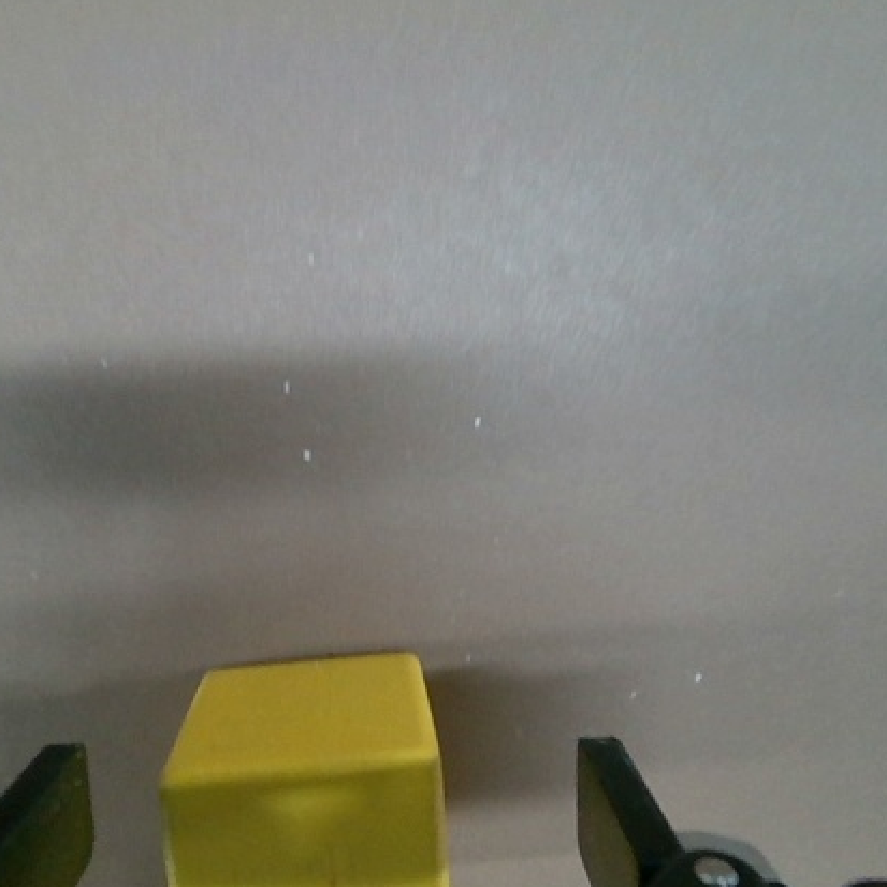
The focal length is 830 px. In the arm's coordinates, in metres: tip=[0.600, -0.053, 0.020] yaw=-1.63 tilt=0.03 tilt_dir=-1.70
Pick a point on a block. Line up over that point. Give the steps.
Block: at (310, 808)
Where the gripper would land: (335, 761)
Gap right in the image ≈ -0.003 m
Gap up in the image ≈ 0.002 m
Image right, in the arm's axes = (cos(yaw), sin(yaw)) = (cos(-1.63), sin(-1.63)) = (-0.059, -0.998)
Image up, in the arm's axes = (-sin(yaw), cos(yaw)) = (0.998, -0.059)
Move = gap right · image right + gap up · image up = -0.003 · (-0.059, -0.998) + 0.002 · (0.998, -0.059) = (0.002, 0.003) m
Goal = tip + move = (0.600, -0.053) + (0.002, 0.003) = (0.602, -0.050) m
Distance to move = √(0.002² + 0.003²) = 0.004 m
Lined up already (within 0.02 m)? 0.004 < 0.02, so yes
